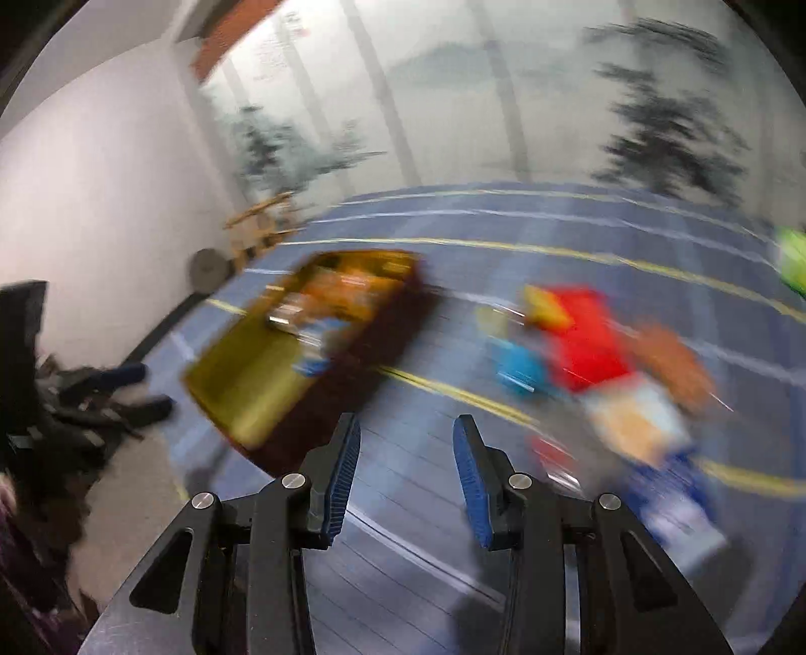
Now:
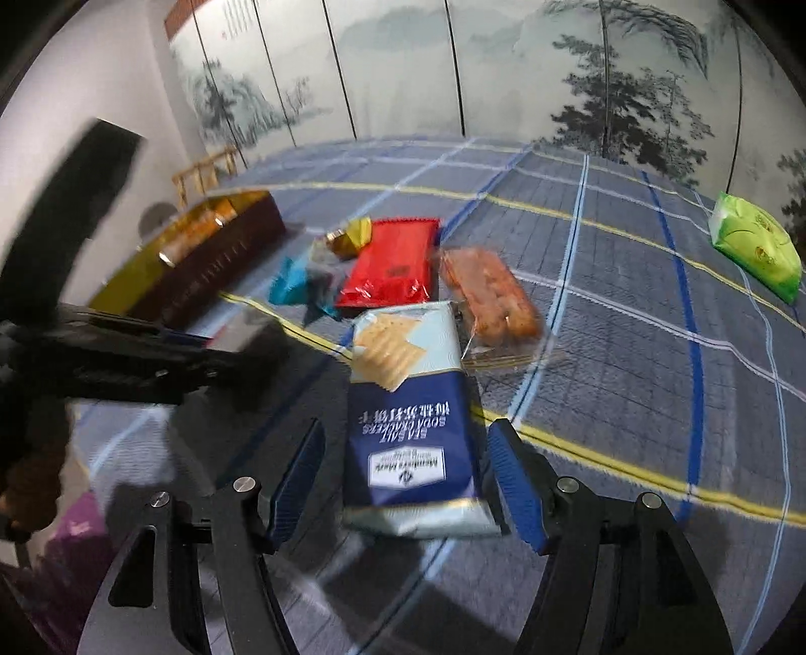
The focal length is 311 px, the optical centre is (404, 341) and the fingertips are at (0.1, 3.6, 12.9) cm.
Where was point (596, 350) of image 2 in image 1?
[748, 406]
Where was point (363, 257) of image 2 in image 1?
[570, 337]
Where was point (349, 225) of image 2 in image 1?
[525, 297]
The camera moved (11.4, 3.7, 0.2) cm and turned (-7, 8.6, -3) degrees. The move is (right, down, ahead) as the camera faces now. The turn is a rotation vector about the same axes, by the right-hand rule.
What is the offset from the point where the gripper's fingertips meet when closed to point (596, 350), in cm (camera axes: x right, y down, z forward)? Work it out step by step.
In image 1: (748, 406)
Lens distortion: too large to triangulate
Estimated depth ≈ 14.9 cm
Right of the camera ≈ 10.7 cm
Down from the camera ≈ 0.5 cm
From the fingertips = (right, down, depth) - fingertips = (10.7, 0.5, 14.9) - (0.1, 3.6, 12.9) = (10.6, -3.1, 2.0) cm
Between the fingers? no
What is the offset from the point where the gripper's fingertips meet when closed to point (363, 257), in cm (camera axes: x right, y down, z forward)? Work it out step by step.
In image 1: (570, 337)
Lens distortion: too large to triangulate
Estimated depth ≈ 21.3 cm
Right of the camera ≈ -2.9 cm
Down from the camera ≈ -6.0 cm
From the fingertips = (right, down, depth) - fingertips = (-2.9, -6.0, 21.3) - (0.1, 3.6, 12.9) = (-3.0, -9.6, 8.4) cm
Between the fingers? no
